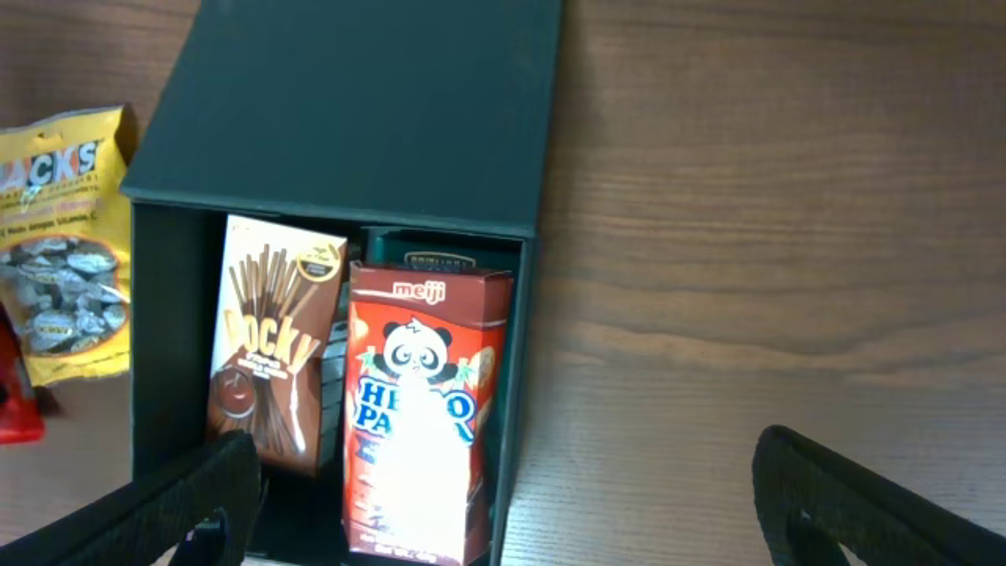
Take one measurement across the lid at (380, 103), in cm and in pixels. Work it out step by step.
Real size ≈ 19.7 cm
Edges: (168, 84), (547, 118)
Size in the image = √((547 - 168)² + (118 - 84)²) = 381 px
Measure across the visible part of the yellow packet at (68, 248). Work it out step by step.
Real size ≈ 16.8 cm
Edges: (68, 113), (68, 378)
Size in the image = 378 - 113 = 265 px
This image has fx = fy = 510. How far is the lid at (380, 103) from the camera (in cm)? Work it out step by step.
Depth = focal length · real size / size in the image = 510 · 19.7 / 381 = 26.4 cm
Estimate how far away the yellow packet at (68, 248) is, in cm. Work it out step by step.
Depth = focal length · real size / size in the image = 510 · 16.8 / 265 = 32.3 cm
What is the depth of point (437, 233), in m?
0.26
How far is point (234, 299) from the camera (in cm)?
29.6
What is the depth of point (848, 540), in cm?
7.0
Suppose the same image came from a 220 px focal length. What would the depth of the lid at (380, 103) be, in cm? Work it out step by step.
Depth = focal length · real size / size in the image = 220 · 19.7 / 381 = 11.4 cm
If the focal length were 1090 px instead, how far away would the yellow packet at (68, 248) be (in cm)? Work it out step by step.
Depth = focal length · real size / size in the image = 1090 · 16.8 / 265 = 69.1 cm
